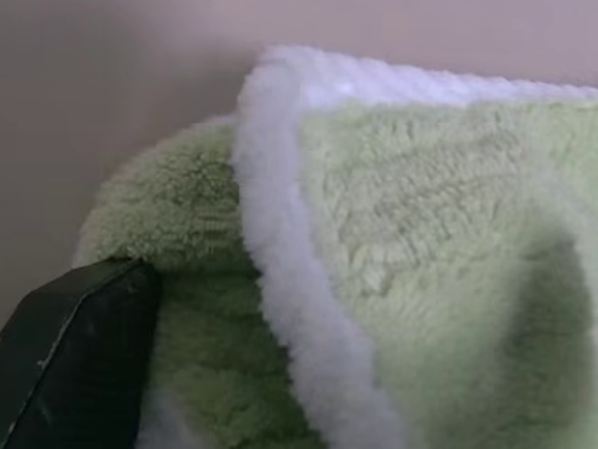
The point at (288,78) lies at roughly 0.091 m from the camera.
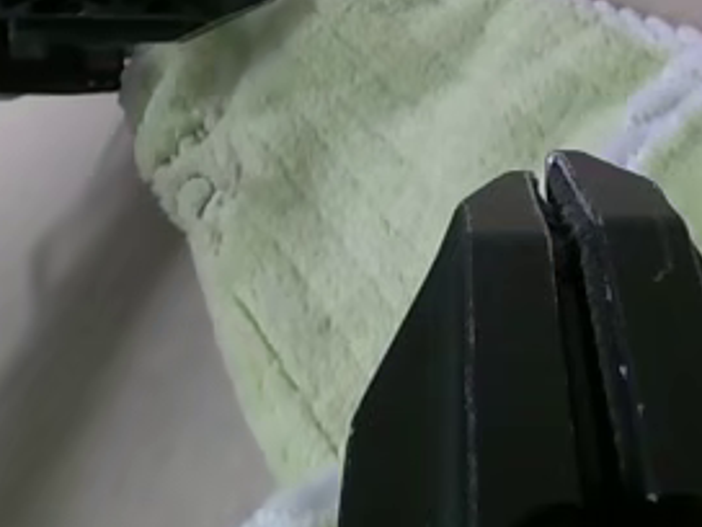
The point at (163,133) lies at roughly 0.313 m from the camera.
